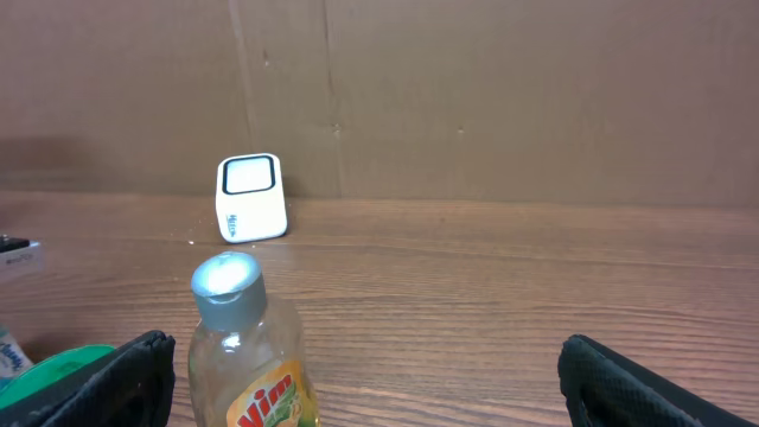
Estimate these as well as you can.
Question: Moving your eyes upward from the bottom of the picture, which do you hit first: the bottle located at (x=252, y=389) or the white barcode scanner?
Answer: the bottle

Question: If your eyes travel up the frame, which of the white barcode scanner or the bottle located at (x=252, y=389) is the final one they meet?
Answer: the white barcode scanner

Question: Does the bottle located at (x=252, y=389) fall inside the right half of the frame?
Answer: no

